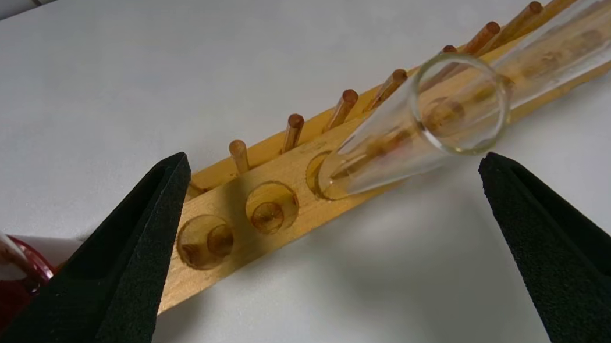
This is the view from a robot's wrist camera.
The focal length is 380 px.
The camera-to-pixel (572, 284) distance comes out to 7.9 cm.
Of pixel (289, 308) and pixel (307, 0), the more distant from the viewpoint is pixel (307, 0).
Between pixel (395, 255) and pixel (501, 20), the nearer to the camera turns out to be pixel (395, 255).
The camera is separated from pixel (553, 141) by 27.1 cm.
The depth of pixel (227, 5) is 27.1 cm.
